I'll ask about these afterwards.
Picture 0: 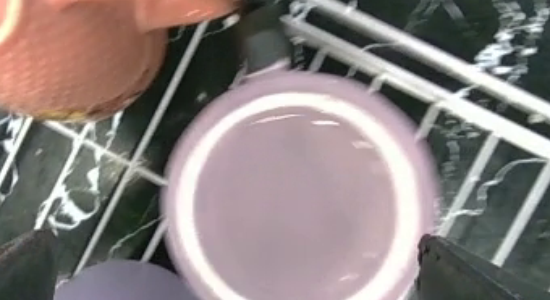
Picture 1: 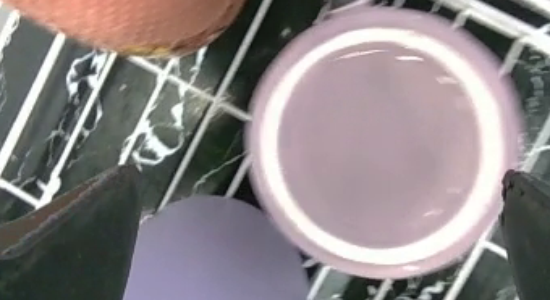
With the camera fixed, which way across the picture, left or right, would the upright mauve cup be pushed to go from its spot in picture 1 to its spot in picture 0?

left

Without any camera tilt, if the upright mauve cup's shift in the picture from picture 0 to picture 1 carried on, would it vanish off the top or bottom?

top

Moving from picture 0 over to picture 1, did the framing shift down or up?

down

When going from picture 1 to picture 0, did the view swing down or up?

up

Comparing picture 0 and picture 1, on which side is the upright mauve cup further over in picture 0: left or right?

left

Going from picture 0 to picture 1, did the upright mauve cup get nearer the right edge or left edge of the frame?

right edge

